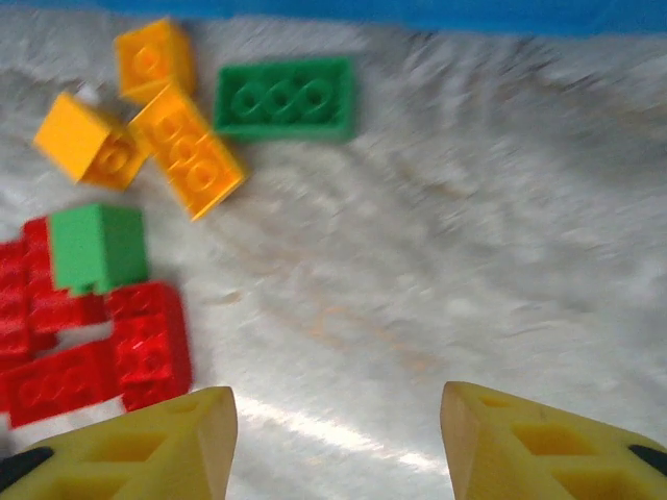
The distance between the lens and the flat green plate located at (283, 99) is 18.9 centimeters.
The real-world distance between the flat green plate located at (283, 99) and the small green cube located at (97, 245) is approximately 11.4 centimeters.
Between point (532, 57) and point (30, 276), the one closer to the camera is point (532, 57).
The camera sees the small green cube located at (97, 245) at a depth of 19.6 centimeters.
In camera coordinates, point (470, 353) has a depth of 17.9 centimeters.
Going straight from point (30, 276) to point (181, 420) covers 20.8 centimeters.
